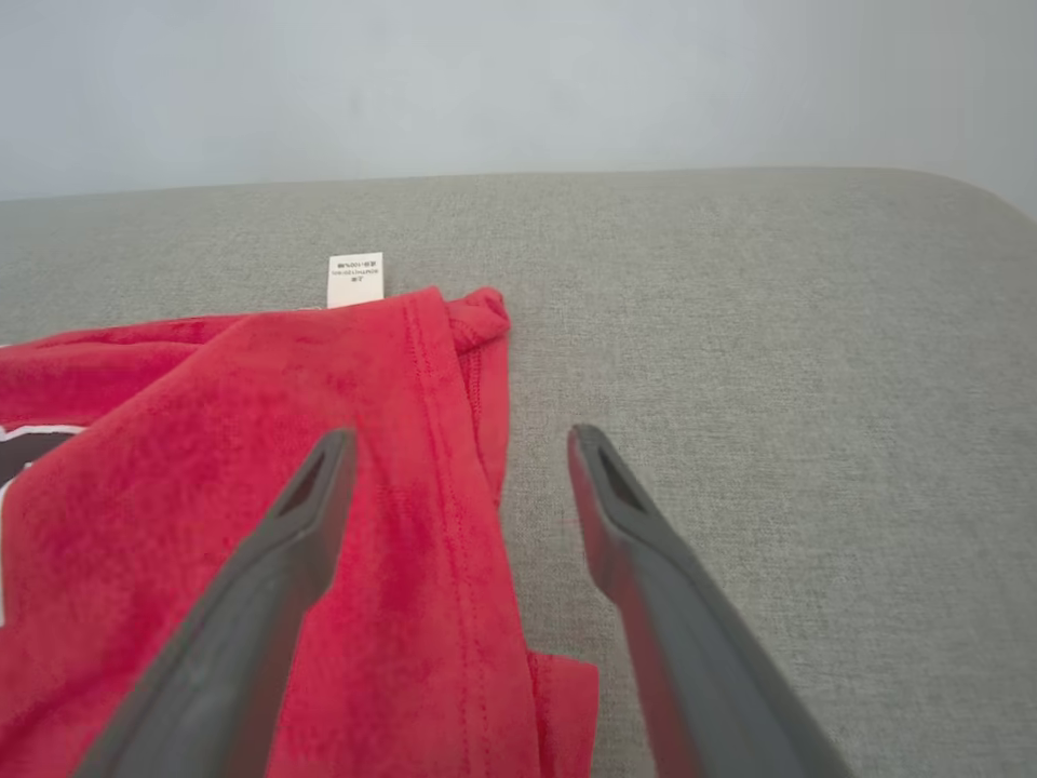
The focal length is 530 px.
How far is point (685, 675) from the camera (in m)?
0.06
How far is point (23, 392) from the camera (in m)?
0.19
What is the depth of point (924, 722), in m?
0.14
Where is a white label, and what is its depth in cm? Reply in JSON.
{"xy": [353, 268], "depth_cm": 26.0}
